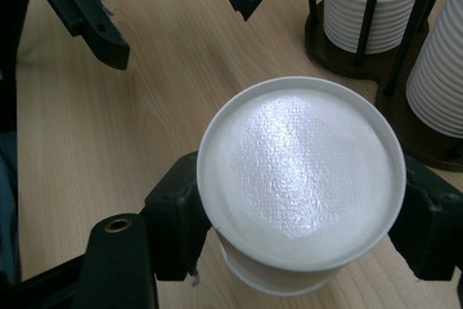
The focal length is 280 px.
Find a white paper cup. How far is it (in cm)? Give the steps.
Location: (302, 170)
Endpoints: (209, 218), (396, 141)
Apparent size = sqrt((396 - 209)**2 + (218 - 141)**2) = 202 px
Physical size ~ 5.6 cm
Distance = focal length * physical size / apparent size = 280 * 5.6 / 202 = 7.8 cm
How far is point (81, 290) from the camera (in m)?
0.05
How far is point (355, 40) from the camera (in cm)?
22.5
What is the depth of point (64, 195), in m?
0.23
